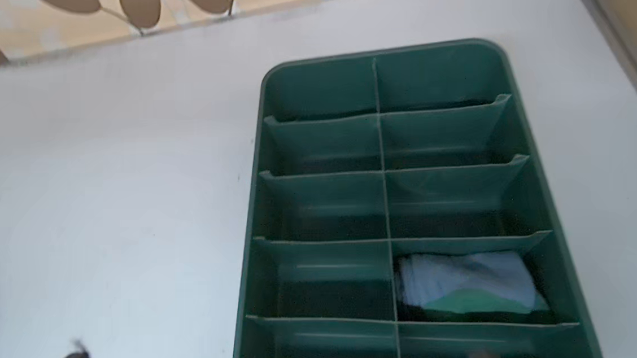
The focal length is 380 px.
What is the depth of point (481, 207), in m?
0.365
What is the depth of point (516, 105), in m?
0.322
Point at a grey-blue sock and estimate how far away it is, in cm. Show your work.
Pixel: (467, 284)
Edge pixels: (472, 254), (472, 312)
Size in pixels = 312 − 254 = 58 px
Real size ≈ 4.3 cm
Depth = focal length × real size / size in pixels = 380 × 4.3 / 58 = 28.2 cm
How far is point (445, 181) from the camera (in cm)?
34.3
